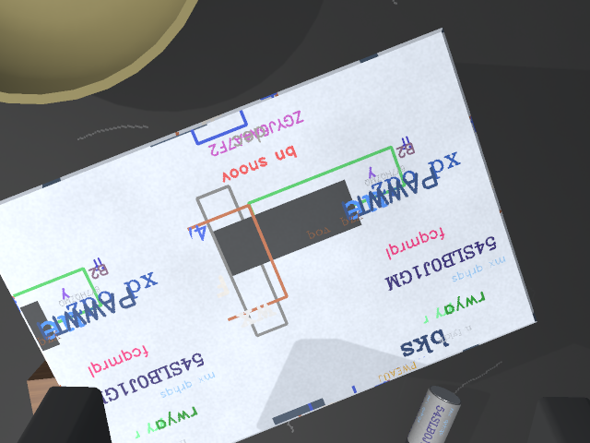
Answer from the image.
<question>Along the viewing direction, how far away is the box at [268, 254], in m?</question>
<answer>0.140 meters</answer>
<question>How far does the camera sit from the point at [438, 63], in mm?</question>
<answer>133 millimeters</answer>
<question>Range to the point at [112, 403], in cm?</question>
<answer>14.6 centimeters</answer>
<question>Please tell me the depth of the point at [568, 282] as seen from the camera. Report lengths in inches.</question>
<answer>9.4 inches</answer>
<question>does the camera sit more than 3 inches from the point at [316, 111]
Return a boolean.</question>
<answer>true</answer>
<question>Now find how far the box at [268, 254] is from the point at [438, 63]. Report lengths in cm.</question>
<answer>5.9 centimeters</answer>
